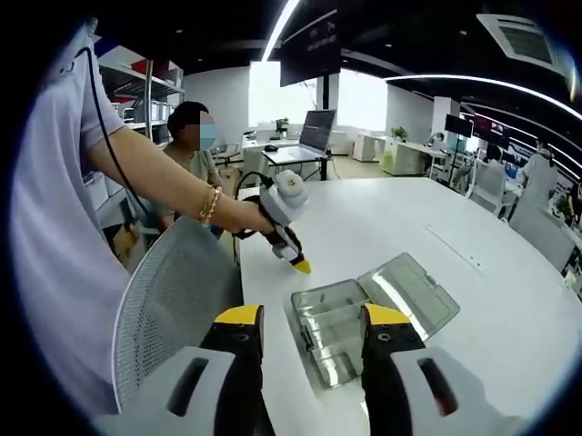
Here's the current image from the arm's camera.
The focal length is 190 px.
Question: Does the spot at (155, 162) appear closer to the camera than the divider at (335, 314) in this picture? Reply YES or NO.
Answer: YES

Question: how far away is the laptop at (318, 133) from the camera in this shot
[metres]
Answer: The camera is 0.933 metres from the laptop at (318, 133).

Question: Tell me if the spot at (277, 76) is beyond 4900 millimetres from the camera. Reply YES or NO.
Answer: NO

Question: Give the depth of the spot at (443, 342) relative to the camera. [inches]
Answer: 8.7 inches.

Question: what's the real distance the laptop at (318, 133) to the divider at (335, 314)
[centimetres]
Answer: About 90.2 centimetres.

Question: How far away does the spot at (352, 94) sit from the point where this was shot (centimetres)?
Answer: Maybe 415.5 centimetres.

